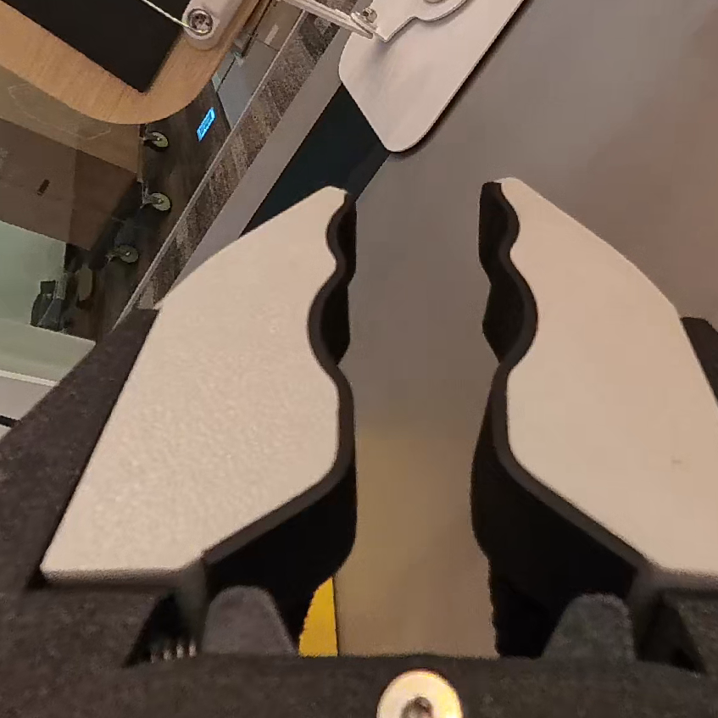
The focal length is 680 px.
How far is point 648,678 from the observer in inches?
2.16

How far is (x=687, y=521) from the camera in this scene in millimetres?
68

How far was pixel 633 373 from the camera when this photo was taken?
0.083 m

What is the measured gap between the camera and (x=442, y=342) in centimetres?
32.5

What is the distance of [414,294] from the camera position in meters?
0.350

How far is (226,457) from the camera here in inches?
3.07

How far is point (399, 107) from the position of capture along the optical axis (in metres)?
0.400

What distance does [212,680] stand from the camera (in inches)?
2.27
